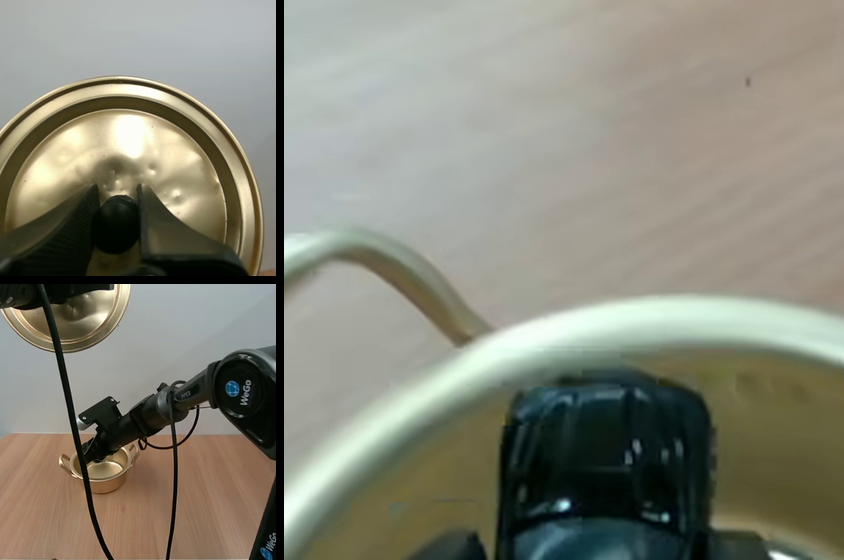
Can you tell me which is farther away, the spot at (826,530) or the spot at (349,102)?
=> Of the spot at (826,530) and the spot at (349,102), the more remote from the camera is the spot at (349,102).
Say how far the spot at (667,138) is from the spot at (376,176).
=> The actual distance between the spot at (667,138) and the spot at (376,176) is close to 8.8 centimetres.
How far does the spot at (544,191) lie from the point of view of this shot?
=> The spot at (544,191) lies at roughly 28.2 centimetres from the camera.
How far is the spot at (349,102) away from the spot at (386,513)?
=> The distance of the spot at (349,102) from the spot at (386,513) is about 18.4 centimetres.
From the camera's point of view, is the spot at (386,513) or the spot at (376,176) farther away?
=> Between the spot at (376,176) and the spot at (386,513), the one lying at greater depth is the spot at (376,176).
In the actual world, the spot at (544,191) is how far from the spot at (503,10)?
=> The spot at (503,10) lies at a distance from the spot at (544,191) of about 8.2 centimetres.
